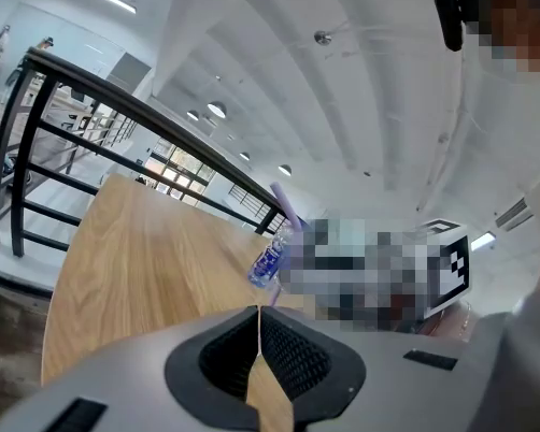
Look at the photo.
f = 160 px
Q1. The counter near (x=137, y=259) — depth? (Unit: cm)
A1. 22.1 centimeters

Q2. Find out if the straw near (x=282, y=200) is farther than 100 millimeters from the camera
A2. yep

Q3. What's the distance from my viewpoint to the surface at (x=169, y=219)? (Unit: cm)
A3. 42.7 centimeters

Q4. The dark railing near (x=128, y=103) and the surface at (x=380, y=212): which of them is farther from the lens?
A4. the surface at (x=380, y=212)

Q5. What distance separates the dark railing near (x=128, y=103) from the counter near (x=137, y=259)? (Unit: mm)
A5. 631 millimeters

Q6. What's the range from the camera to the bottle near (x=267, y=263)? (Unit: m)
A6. 0.409 meters

